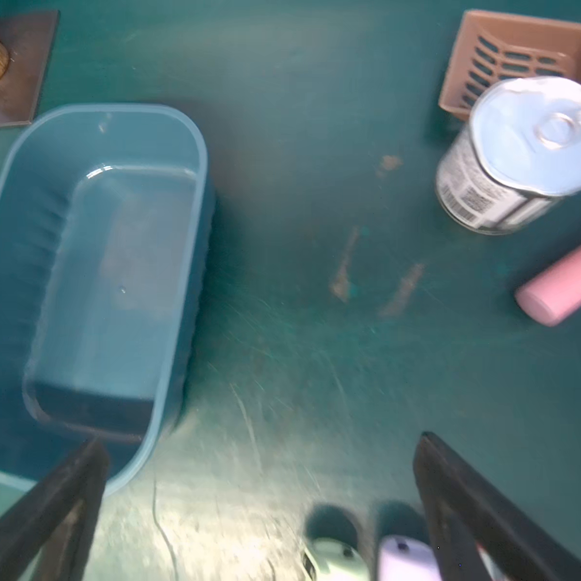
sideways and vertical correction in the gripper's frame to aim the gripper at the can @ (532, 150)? 17.0 centimetres right, 6.4 centimetres up
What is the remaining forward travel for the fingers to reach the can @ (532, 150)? approx. 14.7 centimetres
